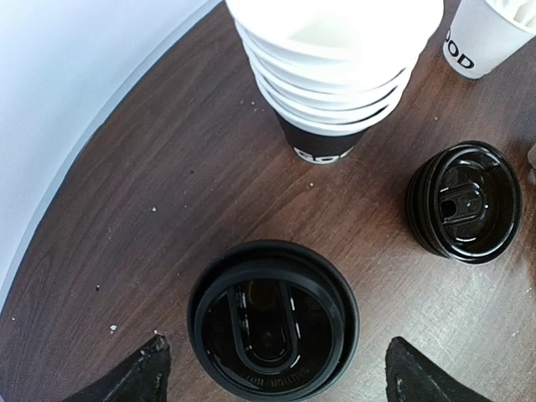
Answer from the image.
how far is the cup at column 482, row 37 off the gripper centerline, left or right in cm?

Approximately 19.3cm to the right.

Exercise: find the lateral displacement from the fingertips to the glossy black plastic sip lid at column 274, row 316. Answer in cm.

That's 0.2cm to the left.

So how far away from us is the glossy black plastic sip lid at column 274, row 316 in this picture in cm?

The camera is 12.1cm from the glossy black plastic sip lid at column 274, row 316.

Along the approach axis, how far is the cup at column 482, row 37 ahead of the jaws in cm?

17.2cm more.

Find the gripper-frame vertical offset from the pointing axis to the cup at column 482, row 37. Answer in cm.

Should be 16.0cm up.

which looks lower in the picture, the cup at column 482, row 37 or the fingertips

The fingertips are lower in the picture.

